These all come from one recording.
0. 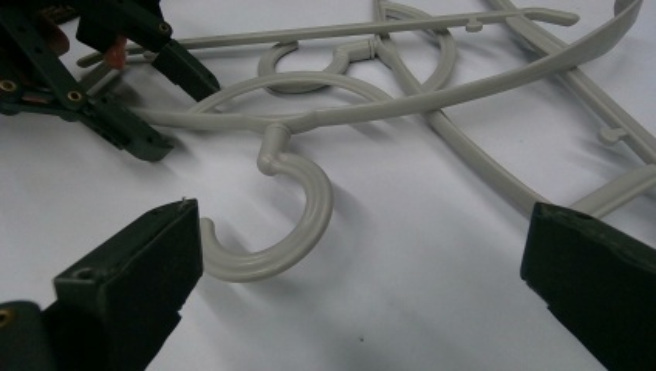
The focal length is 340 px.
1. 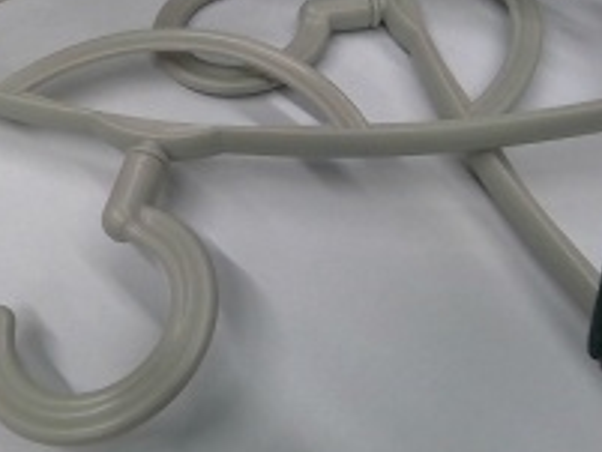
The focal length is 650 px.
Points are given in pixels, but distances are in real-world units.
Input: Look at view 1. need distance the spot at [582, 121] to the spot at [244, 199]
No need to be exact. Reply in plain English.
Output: The real-world distance between the spot at [582, 121] and the spot at [244, 199] is approximately 102 mm.
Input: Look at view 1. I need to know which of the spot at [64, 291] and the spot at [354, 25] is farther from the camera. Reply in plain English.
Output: Ranking the spot at [64, 291] and the spot at [354, 25] by depth, the farther comes out as the spot at [354, 25].
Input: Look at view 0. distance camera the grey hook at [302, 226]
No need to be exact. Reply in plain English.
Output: The camera sees the grey hook at [302, 226] at a depth of 152 mm.
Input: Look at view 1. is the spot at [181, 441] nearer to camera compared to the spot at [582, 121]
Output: Yes
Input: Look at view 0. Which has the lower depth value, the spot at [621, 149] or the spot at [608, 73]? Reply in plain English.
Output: Comparing the spot at [621, 149] and the spot at [608, 73], the smaller distance from the camera belongs to the spot at [621, 149].
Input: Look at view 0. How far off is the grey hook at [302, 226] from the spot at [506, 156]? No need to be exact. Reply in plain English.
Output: From the spot at [506, 156] to the grey hook at [302, 226] it is 115 mm.
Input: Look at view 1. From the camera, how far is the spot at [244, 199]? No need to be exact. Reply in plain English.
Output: Looking through the camera, the spot at [244, 199] is about 200 mm away.
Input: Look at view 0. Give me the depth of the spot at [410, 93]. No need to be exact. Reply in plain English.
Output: The spot at [410, 93] is at a depth of 207 mm.
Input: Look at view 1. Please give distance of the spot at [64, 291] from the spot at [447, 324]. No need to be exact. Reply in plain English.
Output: The vector from the spot at [64, 291] to the spot at [447, 324] has a length of 106 mm.
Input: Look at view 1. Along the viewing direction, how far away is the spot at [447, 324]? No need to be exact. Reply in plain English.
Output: In camera coordinates, the spot at [447, 324] has a depth of 182 mm.
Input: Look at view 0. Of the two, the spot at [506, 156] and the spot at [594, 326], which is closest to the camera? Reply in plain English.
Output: Of the spot at [506, 156] and the spot at [594, 326], the one in front from the camera's view is the spot at [594, 326].
